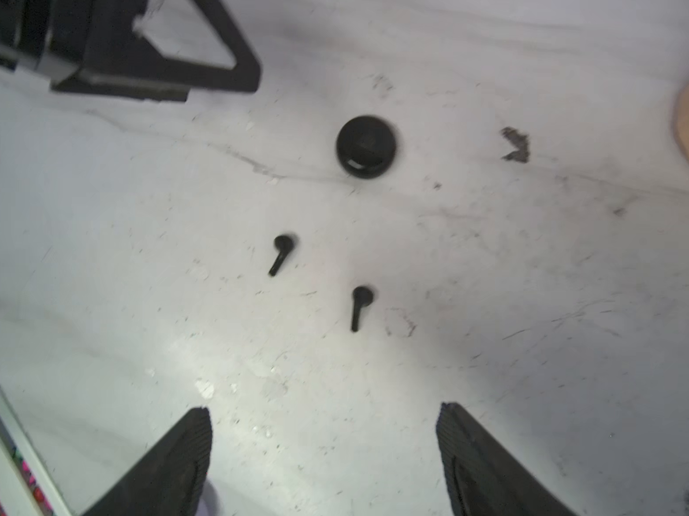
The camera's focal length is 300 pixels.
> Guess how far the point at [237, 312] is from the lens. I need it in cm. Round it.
23 centimetres
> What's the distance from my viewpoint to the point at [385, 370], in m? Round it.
0.23 metres
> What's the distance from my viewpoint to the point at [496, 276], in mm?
238 millimetres
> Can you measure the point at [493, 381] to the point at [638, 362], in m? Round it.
0.10 metres
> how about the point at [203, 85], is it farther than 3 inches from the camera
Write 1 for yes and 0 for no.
1
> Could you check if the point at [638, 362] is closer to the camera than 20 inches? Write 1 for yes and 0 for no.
1
